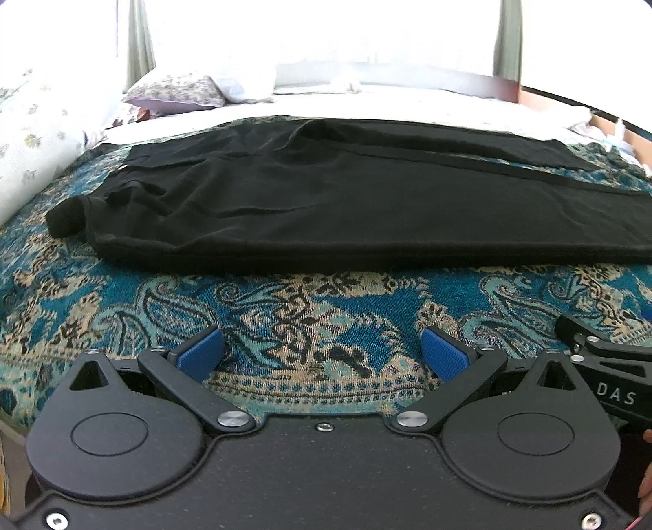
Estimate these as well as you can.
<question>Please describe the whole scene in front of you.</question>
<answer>A black garment that looks like a pair of pants is laid out on a bed with a blue and gold paisley cover. Pillows and white bedding are behind it, against a very bright background with curtains. Your dark gripper with blue pads is in the foreground.</answer>
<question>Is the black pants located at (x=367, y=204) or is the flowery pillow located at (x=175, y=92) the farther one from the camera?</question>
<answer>The flowery pillow.</answer>
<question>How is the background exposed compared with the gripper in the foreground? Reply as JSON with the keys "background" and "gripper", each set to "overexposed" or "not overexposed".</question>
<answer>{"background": "overexposed", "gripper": "not overexposed"}</answer>
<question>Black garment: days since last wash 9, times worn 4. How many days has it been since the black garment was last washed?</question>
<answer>9 days</answer>
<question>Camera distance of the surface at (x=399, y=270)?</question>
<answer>7 inches.</answer>
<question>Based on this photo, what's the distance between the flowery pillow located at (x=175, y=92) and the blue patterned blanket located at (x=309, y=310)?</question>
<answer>45 inches.</answer>
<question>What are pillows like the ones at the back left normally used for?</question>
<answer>They are used to support the head while someone rests or sleeps.</answer>
